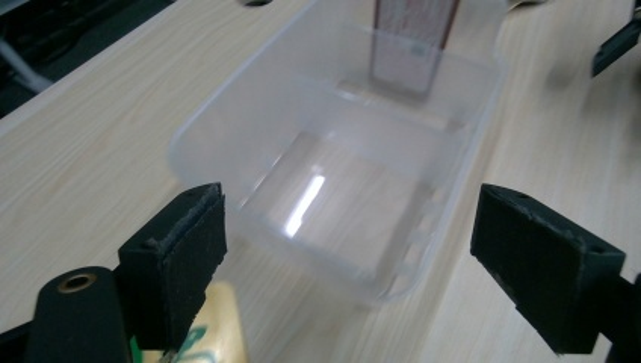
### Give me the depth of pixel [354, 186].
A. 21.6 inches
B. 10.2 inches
B

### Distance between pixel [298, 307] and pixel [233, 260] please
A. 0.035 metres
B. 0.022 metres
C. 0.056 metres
C

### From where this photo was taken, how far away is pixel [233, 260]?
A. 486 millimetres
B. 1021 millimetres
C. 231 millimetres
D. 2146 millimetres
C

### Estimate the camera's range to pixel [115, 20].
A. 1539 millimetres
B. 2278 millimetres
A

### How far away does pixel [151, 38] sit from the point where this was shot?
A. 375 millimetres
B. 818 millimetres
A

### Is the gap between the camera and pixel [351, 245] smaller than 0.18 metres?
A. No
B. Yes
A

